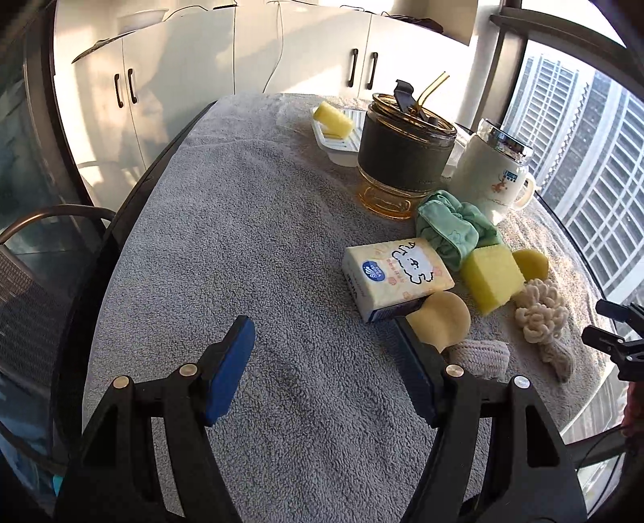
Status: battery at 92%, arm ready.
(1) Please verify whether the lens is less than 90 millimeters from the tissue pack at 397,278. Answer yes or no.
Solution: no
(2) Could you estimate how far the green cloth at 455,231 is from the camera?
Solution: 188 millimeters
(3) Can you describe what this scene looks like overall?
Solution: A table covered with a grey towel-like cloth holds a group of items, including sponges, cloths, a small soft pack, a dark pot and a white mug. Black gripper jaws reach in from the bottom of the view. White cabinets stand behind the table, and tall buildings show through a window on the right.
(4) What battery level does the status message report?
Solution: 92%
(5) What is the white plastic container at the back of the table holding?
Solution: A yellow sponge
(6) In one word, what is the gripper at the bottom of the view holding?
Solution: Nothing
